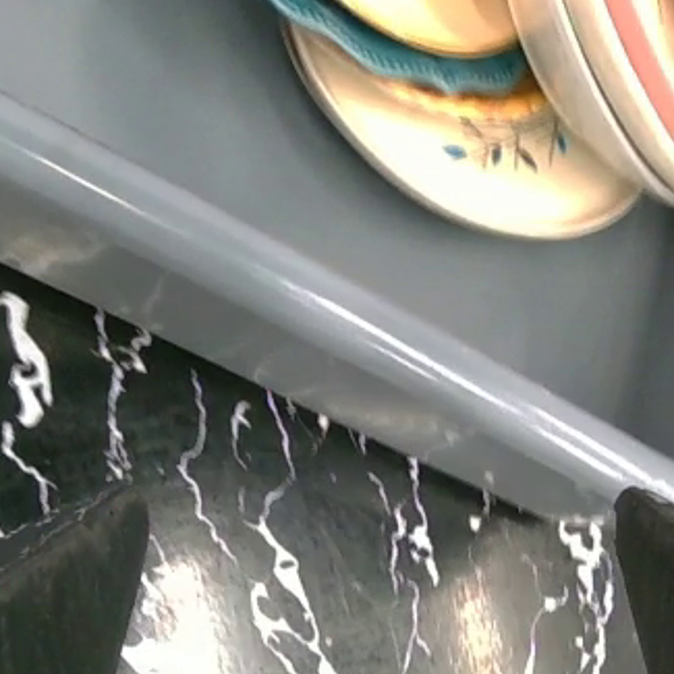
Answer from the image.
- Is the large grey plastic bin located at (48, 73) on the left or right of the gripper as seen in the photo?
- I'd say left.
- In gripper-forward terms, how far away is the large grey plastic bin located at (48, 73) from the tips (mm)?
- 242 mm from the fingertips.
